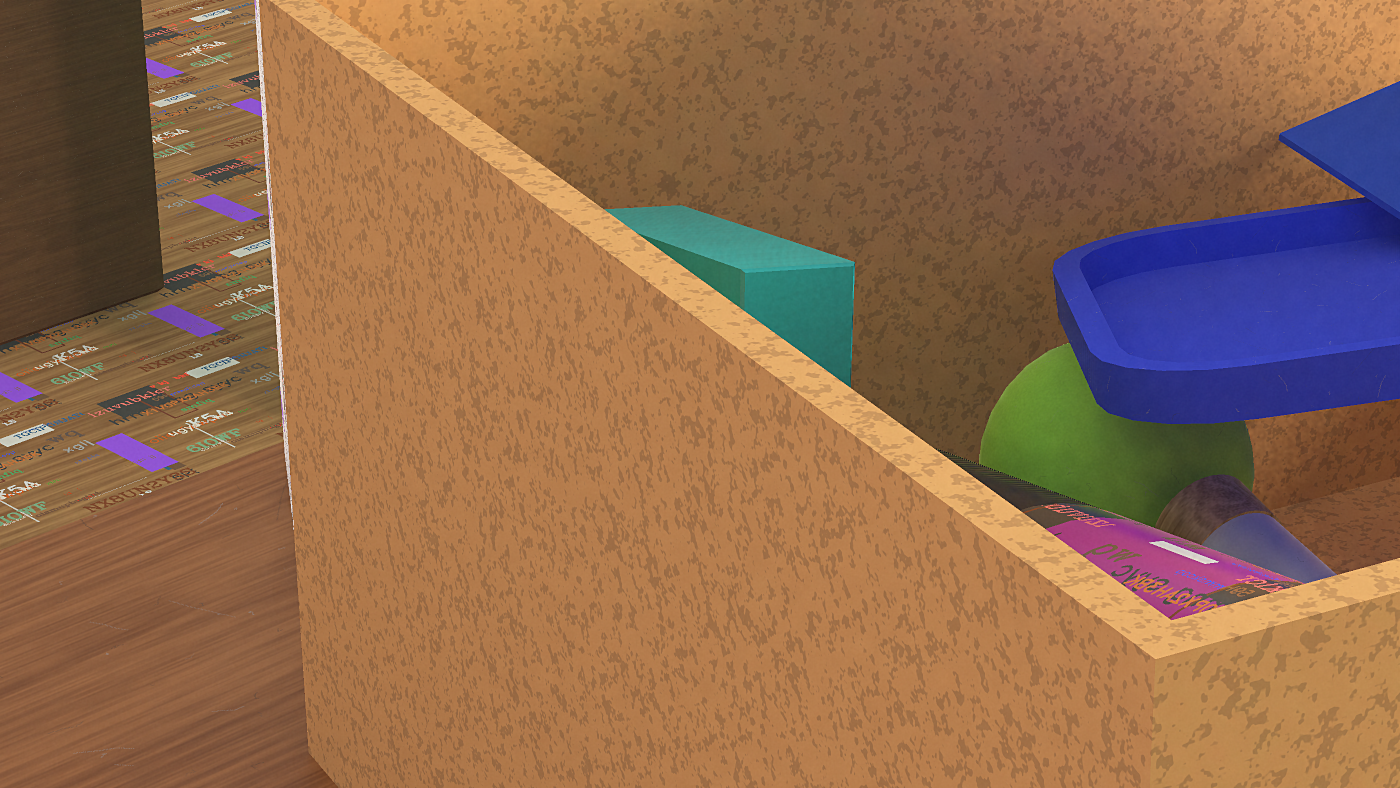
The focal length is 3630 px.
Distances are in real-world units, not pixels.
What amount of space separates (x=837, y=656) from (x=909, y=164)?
34.2 centimetres

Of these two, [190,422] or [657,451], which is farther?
[190,422]

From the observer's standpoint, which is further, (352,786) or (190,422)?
(190,422)

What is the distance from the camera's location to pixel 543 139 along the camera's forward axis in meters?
0.957

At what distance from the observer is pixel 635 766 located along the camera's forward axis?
31.36 inches

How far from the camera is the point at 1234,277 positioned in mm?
1011

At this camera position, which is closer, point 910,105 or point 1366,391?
point 1366,391

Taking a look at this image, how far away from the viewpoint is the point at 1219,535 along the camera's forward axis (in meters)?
0.933

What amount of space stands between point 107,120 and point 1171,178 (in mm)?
1901

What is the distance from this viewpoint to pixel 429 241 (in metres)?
0.843

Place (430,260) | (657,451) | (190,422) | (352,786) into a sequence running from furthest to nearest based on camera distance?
(190,422), (352,786), (430,260), (657,451)

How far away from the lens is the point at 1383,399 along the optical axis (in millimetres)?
879

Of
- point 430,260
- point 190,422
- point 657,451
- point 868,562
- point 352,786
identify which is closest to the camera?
point 868,562

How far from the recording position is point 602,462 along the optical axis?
0.779 metres

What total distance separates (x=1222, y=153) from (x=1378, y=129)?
4.9 cm

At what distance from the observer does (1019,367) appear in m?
1.061

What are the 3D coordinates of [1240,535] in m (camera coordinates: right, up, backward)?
(0.138, -0.036, -0.930)

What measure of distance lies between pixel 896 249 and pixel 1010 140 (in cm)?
4.5

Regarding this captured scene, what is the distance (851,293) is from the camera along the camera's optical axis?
2.805ft

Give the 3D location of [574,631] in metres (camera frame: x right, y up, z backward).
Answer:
(-0.028, -0.053, -0.812)

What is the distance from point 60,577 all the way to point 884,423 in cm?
48.9

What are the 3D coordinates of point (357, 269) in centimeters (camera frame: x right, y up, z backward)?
(-8.4, 3.1, -89.1)

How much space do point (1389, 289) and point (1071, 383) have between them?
0.295 ft
